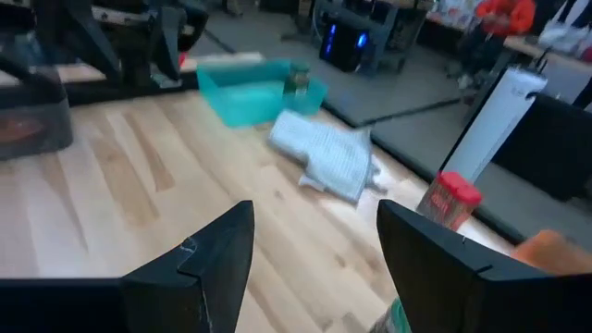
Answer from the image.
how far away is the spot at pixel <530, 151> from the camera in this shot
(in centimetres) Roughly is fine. About 240 centimetres from the camera.
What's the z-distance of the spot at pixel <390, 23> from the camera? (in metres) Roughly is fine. The camera is 3.46 metres from the spot at pixel <390, 23>.
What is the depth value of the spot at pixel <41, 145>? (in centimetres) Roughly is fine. Somewhere near 45 centimetres.
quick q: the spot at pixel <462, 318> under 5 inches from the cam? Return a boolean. True
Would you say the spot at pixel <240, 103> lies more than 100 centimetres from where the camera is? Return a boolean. False
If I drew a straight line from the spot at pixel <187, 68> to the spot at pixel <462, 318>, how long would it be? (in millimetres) That's roughly 799 millimetres.
